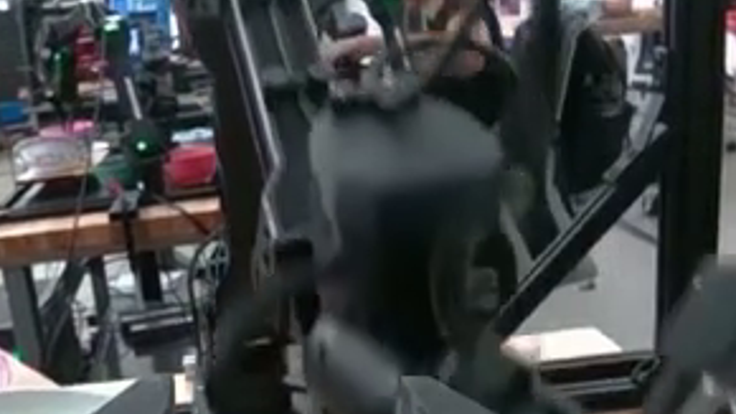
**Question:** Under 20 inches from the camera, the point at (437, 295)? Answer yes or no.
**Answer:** yes

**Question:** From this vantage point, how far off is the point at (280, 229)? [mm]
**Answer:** Roughly 377 millimetres.

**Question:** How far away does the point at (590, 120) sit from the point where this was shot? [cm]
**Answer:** Somewhere near 229.6 centimetres.

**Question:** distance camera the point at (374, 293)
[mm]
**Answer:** 288 millimetres or so.

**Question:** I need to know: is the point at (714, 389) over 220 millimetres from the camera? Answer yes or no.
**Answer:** yes

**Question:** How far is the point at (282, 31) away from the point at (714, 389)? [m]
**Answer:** About 0.276 metres.

